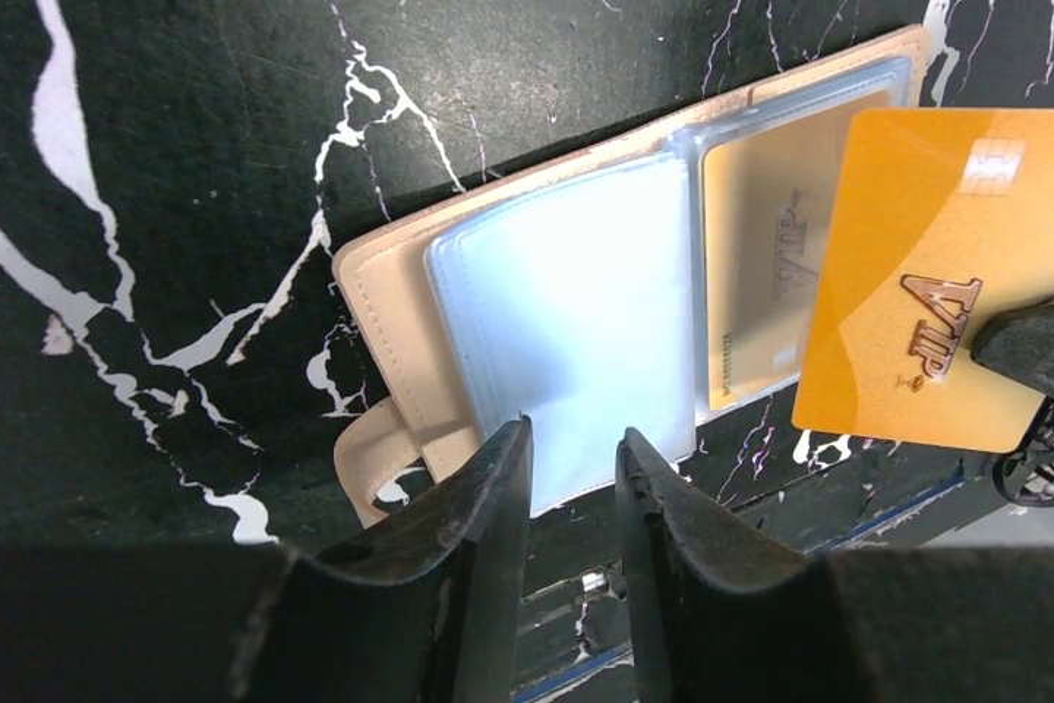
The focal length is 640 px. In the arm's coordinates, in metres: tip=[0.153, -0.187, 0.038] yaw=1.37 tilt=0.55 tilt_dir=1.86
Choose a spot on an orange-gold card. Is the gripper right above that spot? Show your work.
Orange-gold card: at (994, 198)
Where the gripper would land: (541, 395)
Gap right in the image: about 0.071 m
Gap up in the image: about 0.056 m
Image right, in the arm's axes = (cos(yaw), sin(yaw)) = (cos(1.37), sin(1.37)) = (0.199, 0.980)
Image up, in the arm's axes = (-sin(yaw), cos(yaw)) = (-0.980, 0.199)
Move = gap right * image right + gap up * image up = 0.071 * (0.199, 0.980) + 0.056 * (-0.980, 0.199) = (-0.041, 0.081) m
Target = tip + move = (0.153, -0.187) + (-0.041, 0.081) = (0.112, -0.106) m
Distance to move = sqrt((-0.041)^2 + 0.081^2) = 0.091 m
Lined up (within 0.02 m)? 0.091 >= 0.02, so no
